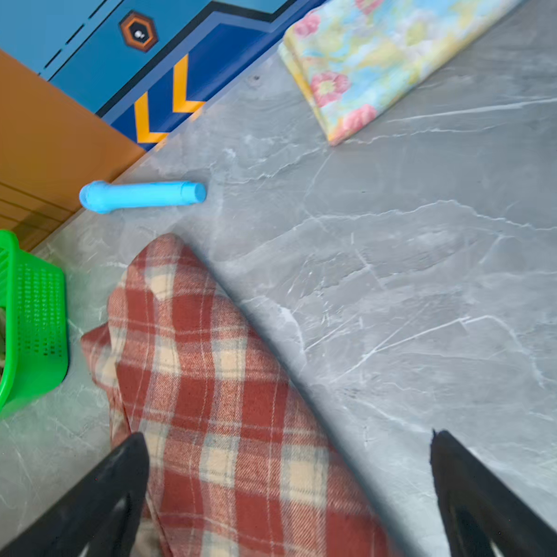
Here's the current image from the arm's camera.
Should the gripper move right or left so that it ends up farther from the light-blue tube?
right
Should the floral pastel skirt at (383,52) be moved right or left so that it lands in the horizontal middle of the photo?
left
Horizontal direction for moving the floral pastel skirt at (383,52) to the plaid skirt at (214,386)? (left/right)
left
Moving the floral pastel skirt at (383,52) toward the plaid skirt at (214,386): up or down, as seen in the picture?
down
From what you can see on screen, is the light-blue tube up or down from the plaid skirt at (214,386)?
up
